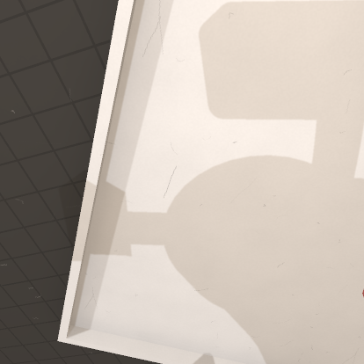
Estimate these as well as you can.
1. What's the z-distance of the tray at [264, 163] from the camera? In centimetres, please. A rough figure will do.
17 centimetres.
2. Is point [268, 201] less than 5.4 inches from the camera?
nope
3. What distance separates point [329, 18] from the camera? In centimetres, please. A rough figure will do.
Around 13 centimetres.
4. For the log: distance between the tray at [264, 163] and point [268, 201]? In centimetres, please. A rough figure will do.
It comes to 2 centimetres.
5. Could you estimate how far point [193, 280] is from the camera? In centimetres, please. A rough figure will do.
About 21 centimetres from the camera.
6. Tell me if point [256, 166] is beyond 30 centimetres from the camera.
nope
